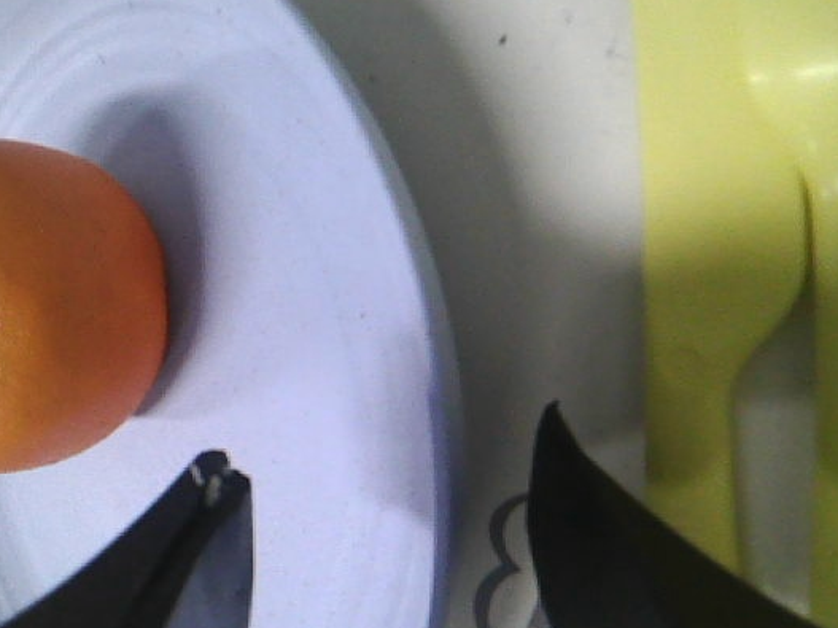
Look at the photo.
[INFO] lateral and vertical fingertip move to the plate at [135, 50]: 60mm to the left, then 58mm up
[INFO] the plate at [135, 50] distance to camera: 191mm
